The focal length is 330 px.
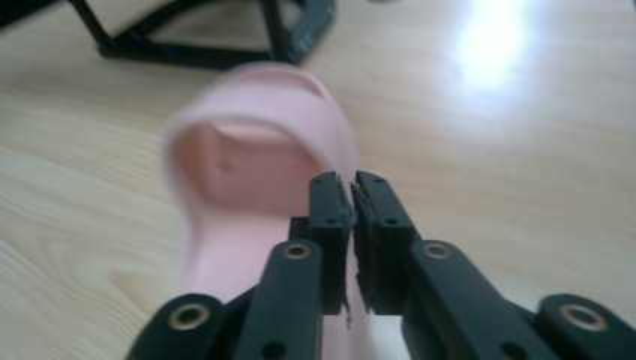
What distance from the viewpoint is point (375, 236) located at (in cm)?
7.4

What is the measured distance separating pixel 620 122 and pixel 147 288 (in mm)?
323

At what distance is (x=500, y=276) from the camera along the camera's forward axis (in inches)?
6.57

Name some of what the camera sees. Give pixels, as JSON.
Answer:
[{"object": "slipper", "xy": [248, 156]}]

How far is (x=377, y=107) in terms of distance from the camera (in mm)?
265

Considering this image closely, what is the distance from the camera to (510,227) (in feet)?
0.60

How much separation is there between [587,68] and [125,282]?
0.37 meters

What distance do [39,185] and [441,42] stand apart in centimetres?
37.2

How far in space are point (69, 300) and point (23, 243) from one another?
7.0cm

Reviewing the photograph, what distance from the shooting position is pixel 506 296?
0.16 meters

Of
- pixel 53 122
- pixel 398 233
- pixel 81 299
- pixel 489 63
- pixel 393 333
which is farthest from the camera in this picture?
pixel 53 122

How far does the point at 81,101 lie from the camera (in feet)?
1.09

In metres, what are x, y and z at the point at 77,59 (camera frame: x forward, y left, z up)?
(0.402, 0.299, 0.150)

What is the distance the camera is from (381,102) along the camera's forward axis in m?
0.27

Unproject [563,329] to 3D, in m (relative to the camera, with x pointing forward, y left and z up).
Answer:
(0.051, -0.039, -0.023)

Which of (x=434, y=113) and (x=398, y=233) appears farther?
(x=434, y=113)

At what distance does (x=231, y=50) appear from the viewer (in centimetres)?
33.5
